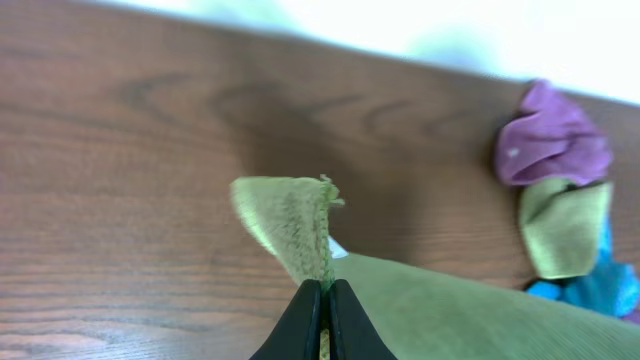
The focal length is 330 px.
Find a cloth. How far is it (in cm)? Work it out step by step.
Location: (552, 143)
Opposite edges: (510, 122), (595, 179)
Apparent size = sqrt((595 - 510)^2 + (179 - 122)^2) = 102 px
True size: about 17.4 cm
Depth = focal length * true size / apparent size = 330 * 17.4 / 102 = 56.3 cm
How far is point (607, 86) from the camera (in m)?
0.639
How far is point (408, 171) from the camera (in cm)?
46.7
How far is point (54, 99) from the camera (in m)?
0.324
